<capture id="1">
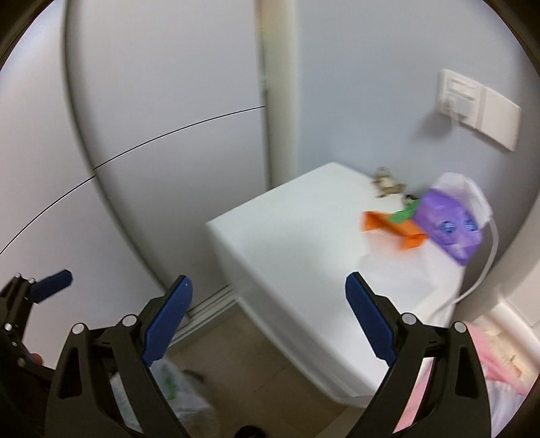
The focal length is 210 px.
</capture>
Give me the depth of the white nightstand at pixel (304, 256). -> 27.6 centimetres.
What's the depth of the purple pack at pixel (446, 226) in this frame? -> 24.1 centimetres.
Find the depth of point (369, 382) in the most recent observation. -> 14.7 centimetres.
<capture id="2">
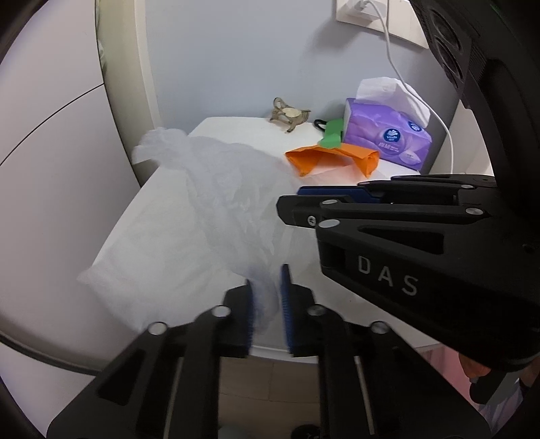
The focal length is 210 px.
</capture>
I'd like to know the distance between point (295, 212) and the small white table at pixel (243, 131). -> 23.9 centimetres.
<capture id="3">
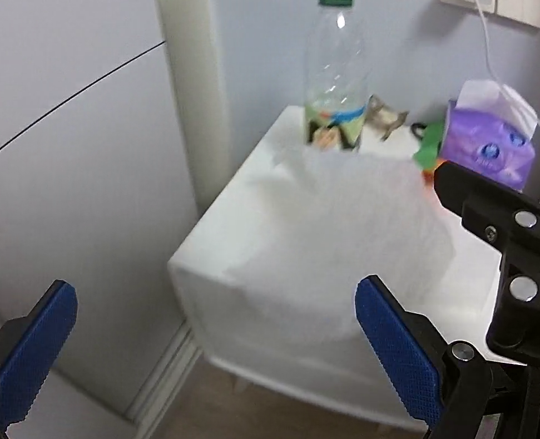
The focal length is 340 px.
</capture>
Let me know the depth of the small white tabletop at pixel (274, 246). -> 33.0 centimetres.
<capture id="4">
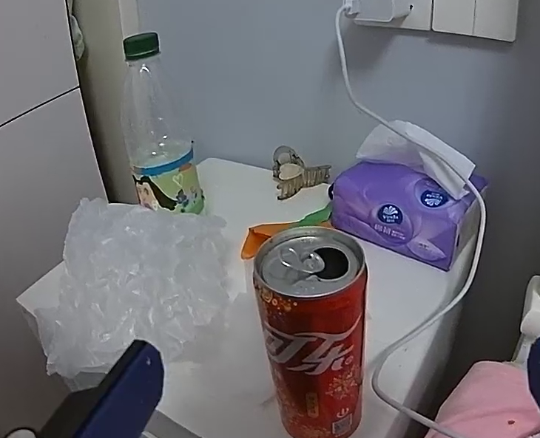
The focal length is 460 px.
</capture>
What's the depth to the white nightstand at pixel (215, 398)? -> 32.2 centimetres.
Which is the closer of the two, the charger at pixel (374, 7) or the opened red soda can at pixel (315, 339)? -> The opened red soda can.
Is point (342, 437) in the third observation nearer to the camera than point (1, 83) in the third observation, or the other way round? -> Point (1, 83) in the third observation.
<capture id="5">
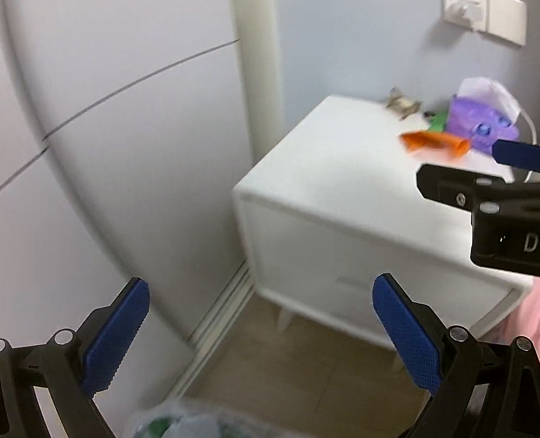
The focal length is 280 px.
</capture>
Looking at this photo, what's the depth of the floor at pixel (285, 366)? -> 67.1 centimetres.
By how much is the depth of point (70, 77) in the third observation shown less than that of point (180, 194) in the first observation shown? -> 13.9 centimetres.
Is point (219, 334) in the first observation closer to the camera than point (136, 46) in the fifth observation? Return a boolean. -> False
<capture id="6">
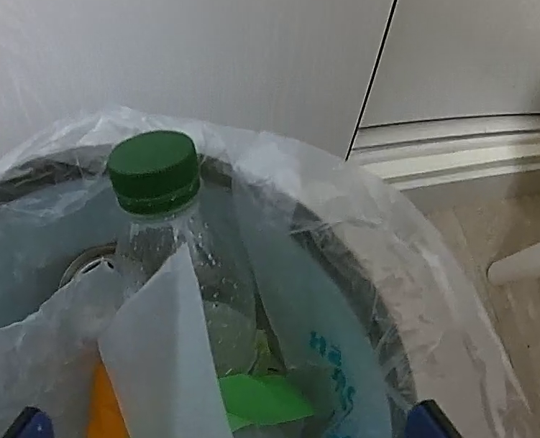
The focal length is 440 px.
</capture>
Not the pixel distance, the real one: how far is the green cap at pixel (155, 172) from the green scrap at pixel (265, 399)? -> 11.0 centimetres.
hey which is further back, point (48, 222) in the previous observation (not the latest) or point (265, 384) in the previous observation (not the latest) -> Point (265, 384) in the previous observation (not the latest).
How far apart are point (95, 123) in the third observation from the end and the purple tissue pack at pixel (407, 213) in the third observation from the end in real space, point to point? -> 54.7 centimetres.
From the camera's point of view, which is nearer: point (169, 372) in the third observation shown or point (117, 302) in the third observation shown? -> Point (117, 302) in the third observation shown.
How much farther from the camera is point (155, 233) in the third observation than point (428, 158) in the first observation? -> 22.1 centimetres.
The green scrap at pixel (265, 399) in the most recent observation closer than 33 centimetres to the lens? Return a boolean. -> True
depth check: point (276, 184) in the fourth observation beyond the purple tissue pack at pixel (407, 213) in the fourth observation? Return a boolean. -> True
